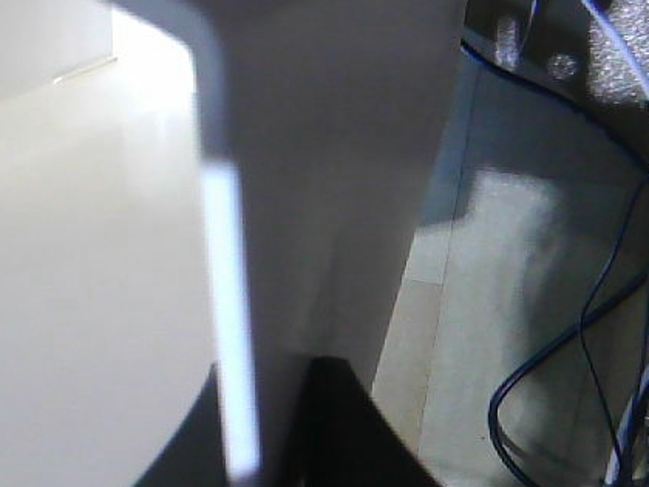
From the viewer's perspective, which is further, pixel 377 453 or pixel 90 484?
pixel 90 484

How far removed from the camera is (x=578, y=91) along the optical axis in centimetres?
59.7

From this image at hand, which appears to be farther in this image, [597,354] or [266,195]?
[597,354]

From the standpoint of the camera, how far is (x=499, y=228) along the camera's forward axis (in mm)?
636

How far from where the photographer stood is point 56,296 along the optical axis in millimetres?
317

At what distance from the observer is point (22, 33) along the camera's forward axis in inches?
20.00

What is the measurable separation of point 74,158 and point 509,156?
1.123 ft

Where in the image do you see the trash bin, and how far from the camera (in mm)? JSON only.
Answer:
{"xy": [14, 342], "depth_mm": 287}

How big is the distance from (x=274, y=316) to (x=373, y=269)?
4.60 inches

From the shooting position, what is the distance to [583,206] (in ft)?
2.043

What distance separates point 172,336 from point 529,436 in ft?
1.561

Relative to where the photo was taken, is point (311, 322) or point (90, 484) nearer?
point (311, 322)

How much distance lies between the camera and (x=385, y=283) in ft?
0.825

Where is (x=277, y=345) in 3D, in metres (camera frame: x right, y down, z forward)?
(-0.006, 0.013, 0.099)

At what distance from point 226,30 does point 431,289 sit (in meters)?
0.606

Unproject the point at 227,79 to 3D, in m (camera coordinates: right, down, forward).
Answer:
(-0.010, -0.017, 0.078)

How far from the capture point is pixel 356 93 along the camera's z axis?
154mm

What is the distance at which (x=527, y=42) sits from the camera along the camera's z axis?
1.938 feet
